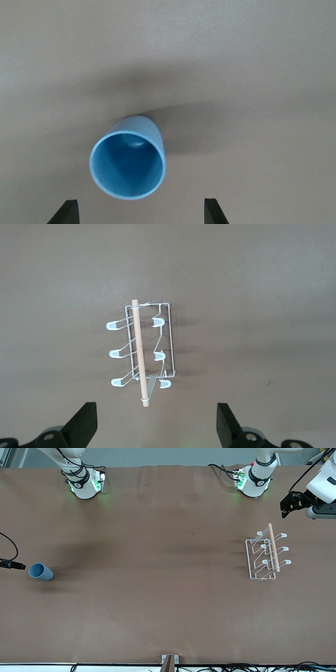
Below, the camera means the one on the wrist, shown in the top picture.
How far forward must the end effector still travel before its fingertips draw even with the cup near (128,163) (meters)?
0.150
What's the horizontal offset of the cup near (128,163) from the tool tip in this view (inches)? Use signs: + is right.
-1.0
